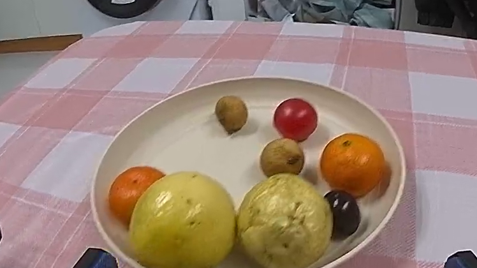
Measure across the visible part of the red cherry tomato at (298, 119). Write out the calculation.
Real size ≈ 3.2 cm
Edges: (274, 112), (317, 125)
Apparent size = √((317 - 274)² + (125 - 112)²) = 45 px
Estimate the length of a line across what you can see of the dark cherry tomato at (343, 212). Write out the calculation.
Real size ≈ 2.7 cm
Edges: (339, 190), (348, 237)
Apparent size = √((348 - 339)² + (237 - 190)²) = 48 px
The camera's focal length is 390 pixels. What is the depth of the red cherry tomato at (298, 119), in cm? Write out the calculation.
Distance = focal length × real size / apparent size = 390 × 3.2 / 45 = 27.7 cm
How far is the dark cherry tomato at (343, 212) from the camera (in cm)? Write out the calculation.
Distance = focal length × real size / apparent size = 390 × 2.7 / 48 = 21.9 cm
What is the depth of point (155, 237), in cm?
16.8
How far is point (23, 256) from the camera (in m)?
0.213
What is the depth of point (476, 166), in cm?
26.0
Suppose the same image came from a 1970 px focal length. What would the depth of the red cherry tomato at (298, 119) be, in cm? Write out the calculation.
Distance = focal length × real size / apparent size = 1970 × 3.2 / 45 = 140.1 cm
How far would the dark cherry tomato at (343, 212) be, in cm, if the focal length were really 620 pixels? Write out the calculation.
Distance = focal length × real size / apparent size = 620 × 2.7 / 48 = 34.9 cm
